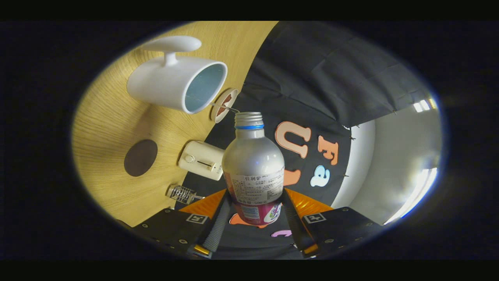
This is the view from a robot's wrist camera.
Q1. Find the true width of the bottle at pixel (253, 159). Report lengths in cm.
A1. Around 5.7cm

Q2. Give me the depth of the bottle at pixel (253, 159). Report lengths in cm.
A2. Around 10.4cm

